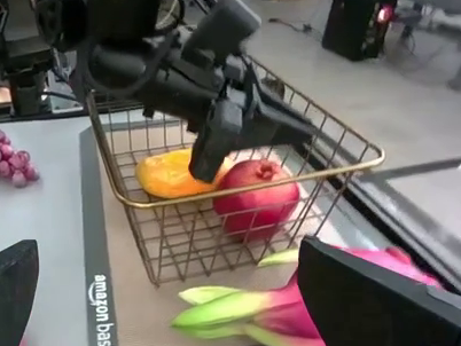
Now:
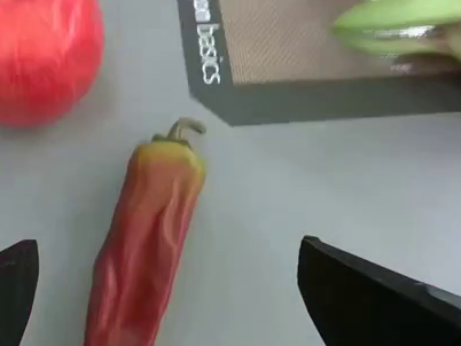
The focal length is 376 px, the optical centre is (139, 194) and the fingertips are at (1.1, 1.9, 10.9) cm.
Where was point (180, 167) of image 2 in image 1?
out of view
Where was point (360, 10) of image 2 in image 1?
[186, 314]
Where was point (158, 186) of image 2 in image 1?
out of view
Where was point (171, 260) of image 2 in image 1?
out of view
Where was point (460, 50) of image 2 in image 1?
[251, 334]
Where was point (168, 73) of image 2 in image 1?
out of view
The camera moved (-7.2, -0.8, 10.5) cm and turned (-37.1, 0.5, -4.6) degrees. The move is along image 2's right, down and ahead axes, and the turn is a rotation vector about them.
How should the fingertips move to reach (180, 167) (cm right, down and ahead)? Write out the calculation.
In image 1: out of view, so can't triangulate
Depth ≈ 16.3 cm
Right of the camera = (x - centre x) * depth / focal length = (180 - 139) * 16.3 / 376 = 1.8 cm
Down from the camera = (y - centre y) * depth / focal length = (167 - 194) * 16.3 / 376 = -1.2 cm
From the fingertips = (right, down, depth) - fingertips = (1.8, -1.2, 16.3) - (1.1, 1.9, 10.9) = (0.7, -3.1, 5.4) cm
Is that point where the fingertips would close? no
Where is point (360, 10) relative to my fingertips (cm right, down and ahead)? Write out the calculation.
In image 1: (186, 314)
Lens distortion: small
With the camera's turn undone = (186, 314) rotated by (37.1, -0.5, 4.6) degrees = (183, 65)
Disparity in x = 183 - 360 = -177 px
Pixels from centre = 183 - 139 = 44 px
Depth = (focal length * move right - pixels from centre * move ahead) / disparity = (376 * (-7.2) - 44 * 10.5) / (-177) = (-2707.2 - 462) / (-177) = -3169.2 / (-177) = 17.9 cm
Right of the camera ≈ 10.7 cm
Down from the camera ≈ -8.9 cm
From the fingertips = (right, down, depth) - fingertips = (10.7, -8.9, 17.9) - (1.1, 1.9, 10.9) = (9.6, -10.8, 7.0) cm
Is that point where the fingertips would close? no
